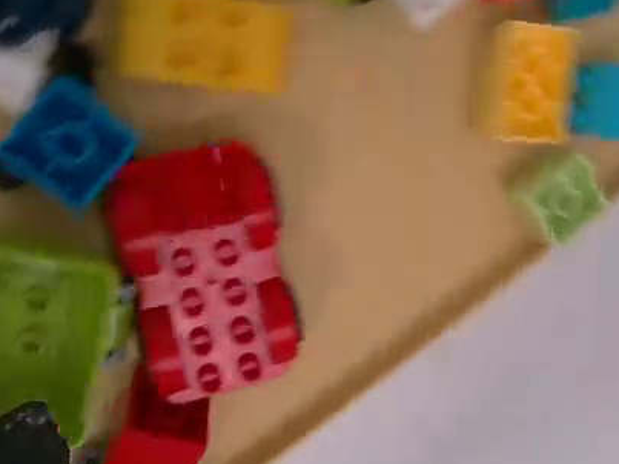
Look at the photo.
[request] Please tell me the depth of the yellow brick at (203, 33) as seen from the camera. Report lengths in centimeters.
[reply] Roughly 21.2 cm from the viewpoint.
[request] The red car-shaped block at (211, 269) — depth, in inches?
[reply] It's about 8.8 in away.
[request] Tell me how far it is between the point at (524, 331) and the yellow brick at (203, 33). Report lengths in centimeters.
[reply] Just about 20.9 cm.
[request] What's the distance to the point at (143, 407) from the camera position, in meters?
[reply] That's 0.235 m.
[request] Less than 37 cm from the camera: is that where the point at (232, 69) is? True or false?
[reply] true
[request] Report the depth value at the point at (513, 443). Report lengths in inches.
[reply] The point at (513, 443) sits about 12.3 in away.
